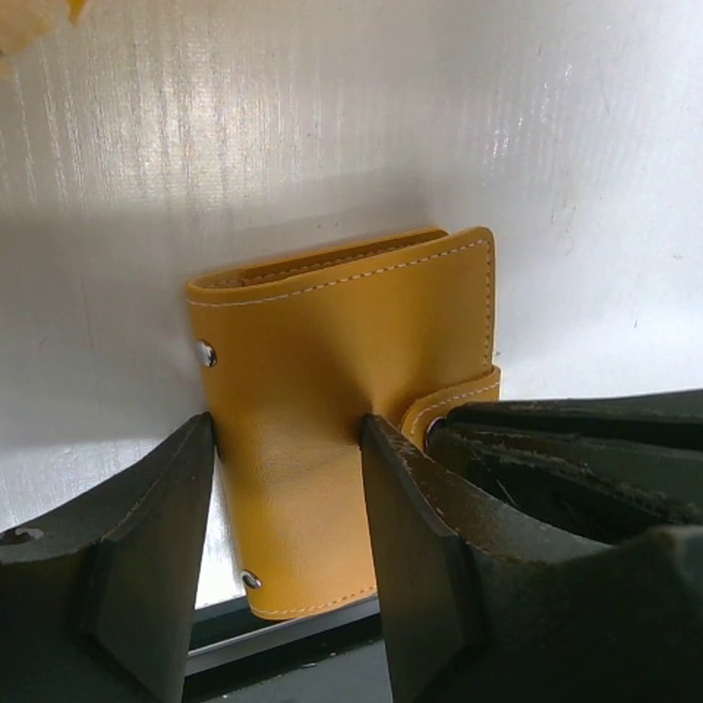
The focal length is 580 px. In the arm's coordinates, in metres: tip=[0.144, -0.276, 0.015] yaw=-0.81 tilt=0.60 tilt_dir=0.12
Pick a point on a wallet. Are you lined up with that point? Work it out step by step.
Wallet: at (315, 340)
Where the gripper would land if lowered vertically: (286, 426)
Gap right in the image ≈ 0.004 m
Gap up in the image ≈ 0.026 m
Image right, in the arm's axes = (cos(yaw), sin(yaw)) = (cos(-0.81), sin(-0.81)) = (0.689, -0.724)
Image up, in the arm's axes = (-sin(yaw), cos(yaw)) = (0.724, 0.689)
Move = gap right × image right + gap up × image up = 0.004 × (0.689, -0.724) + 0.026 × (0.724, 0.689) = (0.022, 0.015) m
Goal = tip + move = (0.144, -0.276) + (0.022, 0.015) = (0.166, -0.261) m
Length of the move = √(0.022² + 0.015²) = 0.027 m
Lined up (within 0.02 m)? 0.027 ≥ 0.02, so no
